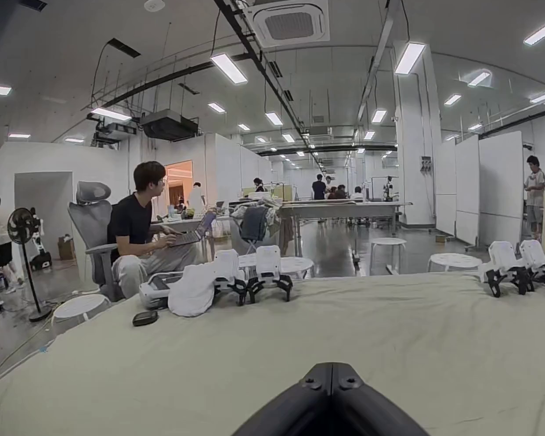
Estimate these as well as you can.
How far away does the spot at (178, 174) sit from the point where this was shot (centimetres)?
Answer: 732.9 centimetres.
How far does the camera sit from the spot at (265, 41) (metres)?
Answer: 3.260 metres.
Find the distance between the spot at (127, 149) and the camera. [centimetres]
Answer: 686.6 centimetres.
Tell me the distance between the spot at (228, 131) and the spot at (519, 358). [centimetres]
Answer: 858.2 centimetres.
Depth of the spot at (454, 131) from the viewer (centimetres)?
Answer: 593.3 centimetres.
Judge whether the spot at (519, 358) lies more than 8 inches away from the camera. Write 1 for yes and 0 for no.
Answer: 1
